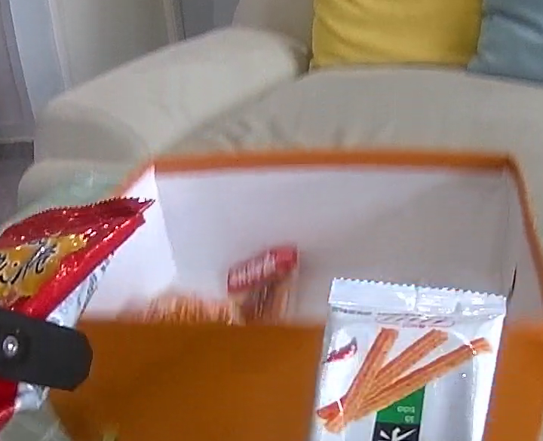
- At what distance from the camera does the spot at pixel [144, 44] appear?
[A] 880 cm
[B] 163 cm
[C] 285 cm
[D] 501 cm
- C
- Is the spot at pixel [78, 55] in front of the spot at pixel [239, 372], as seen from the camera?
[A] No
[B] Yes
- A
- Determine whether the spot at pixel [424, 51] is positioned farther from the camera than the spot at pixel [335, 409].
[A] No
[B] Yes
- B
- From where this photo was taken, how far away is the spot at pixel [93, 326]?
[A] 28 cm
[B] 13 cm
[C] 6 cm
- A
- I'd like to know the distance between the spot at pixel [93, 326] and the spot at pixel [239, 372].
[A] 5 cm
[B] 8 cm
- B
